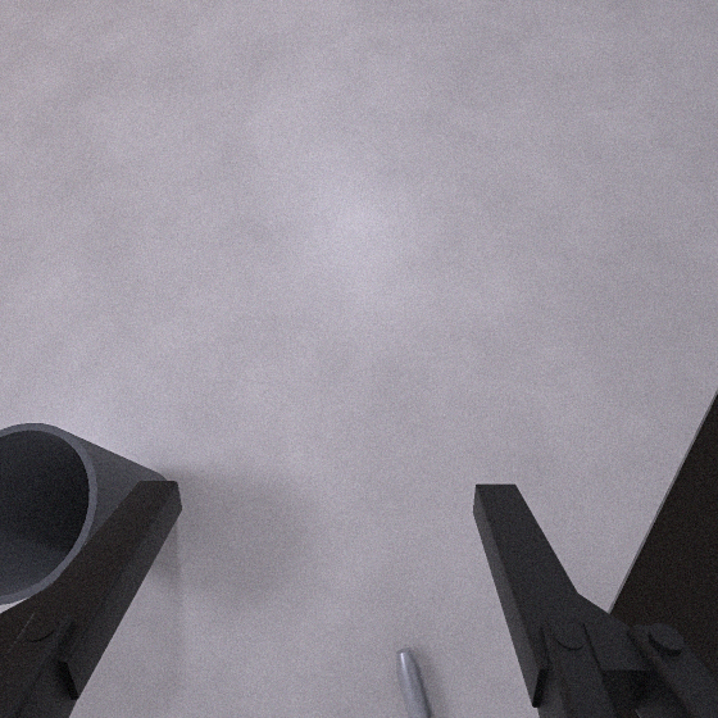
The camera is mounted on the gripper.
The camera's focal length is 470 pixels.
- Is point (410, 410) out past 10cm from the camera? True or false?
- True.
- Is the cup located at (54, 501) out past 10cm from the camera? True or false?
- True.
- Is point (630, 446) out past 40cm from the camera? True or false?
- False.
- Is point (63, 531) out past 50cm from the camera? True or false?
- False.
